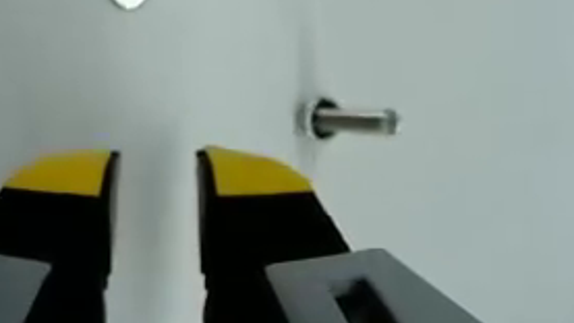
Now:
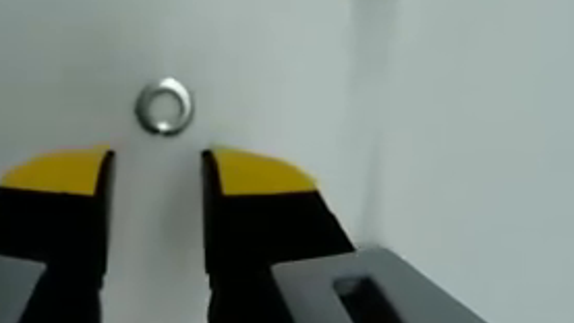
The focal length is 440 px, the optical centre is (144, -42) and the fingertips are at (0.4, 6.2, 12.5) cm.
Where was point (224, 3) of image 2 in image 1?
out of view
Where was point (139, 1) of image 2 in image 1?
out of view
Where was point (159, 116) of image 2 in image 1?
out of view
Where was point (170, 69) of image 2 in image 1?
out of view
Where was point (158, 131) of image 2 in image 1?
[126, 16]
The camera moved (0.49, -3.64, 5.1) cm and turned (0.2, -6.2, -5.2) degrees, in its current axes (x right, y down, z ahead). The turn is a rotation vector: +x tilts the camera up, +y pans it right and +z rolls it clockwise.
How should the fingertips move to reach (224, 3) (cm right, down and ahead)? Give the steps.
Same point in image 1: out of view, so can't triangulate
Depth by eye ≈ 15.1 cm
Right of the camera = (x - centre x) × depth / focal length = (224 - 144) × 15.1 / 440 = 2.7 cm
Down from the camera = (y - centre y) × depth / focal length = (3 - (-42)) × 15.1 / 440 = 1.5 cm
From the fingertips = (right, down, depth) - fingertips = (2.7, 1.5, 15.1) - (0.4, 6.2, 12.5) = (2.3, -4.7, 2.6) cm
Between the fingers? no
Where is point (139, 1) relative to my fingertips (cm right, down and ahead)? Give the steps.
Same point in image 1: out of view, so can't triangulate
Depth by eye ≈ 15.0 cm
Right of the camera = (x - centre x) × depth / focal length = (139 - 144) × 15.0 / 440 = -0.2 cm
Down from the camera = (y - centre y) × depth / focal length = (1 - (-42)) × 15.0 / 440 = 1.5 cm
From the fingertips = (right, down, depth) - fingertips = (-0.2, 1.5, 15.0) - (0.4, 6.2, 12.5) = (-0.6, -4.7, 2.5) cm
Between the fingers? no
